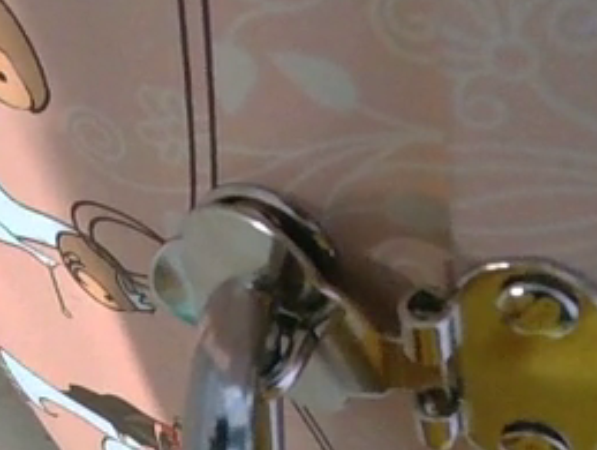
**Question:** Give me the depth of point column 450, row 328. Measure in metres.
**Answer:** ~0.066 metres.

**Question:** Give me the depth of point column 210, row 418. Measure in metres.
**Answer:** ~0.057 metres.

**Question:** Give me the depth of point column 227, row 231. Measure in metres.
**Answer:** ~0.067 metres.

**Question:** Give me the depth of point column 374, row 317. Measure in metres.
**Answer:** ~0.071 metres.

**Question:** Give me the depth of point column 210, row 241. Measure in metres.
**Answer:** ~0.068 metres.

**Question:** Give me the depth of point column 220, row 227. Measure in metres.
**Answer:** ~0.067 metres.

